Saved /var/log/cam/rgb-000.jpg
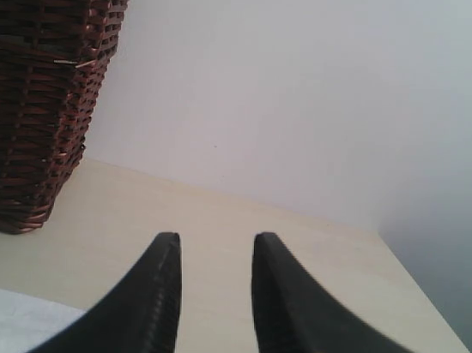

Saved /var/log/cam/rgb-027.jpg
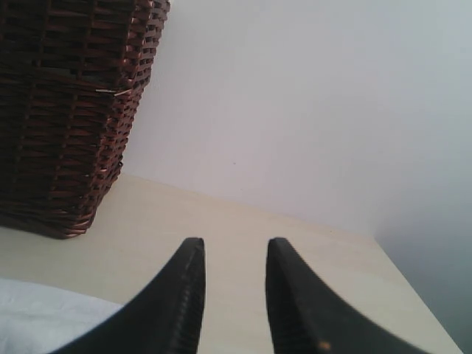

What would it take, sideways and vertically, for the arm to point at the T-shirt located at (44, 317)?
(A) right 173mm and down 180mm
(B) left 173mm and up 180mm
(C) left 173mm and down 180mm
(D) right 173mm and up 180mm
(C) left 173mm and down 180mm
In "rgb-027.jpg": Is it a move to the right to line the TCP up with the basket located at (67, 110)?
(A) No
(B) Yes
(A) No
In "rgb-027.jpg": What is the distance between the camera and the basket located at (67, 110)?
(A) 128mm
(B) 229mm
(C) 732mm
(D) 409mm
(D) 409mm
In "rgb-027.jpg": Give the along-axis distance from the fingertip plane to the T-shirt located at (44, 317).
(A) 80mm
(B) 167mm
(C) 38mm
(B) 167mm
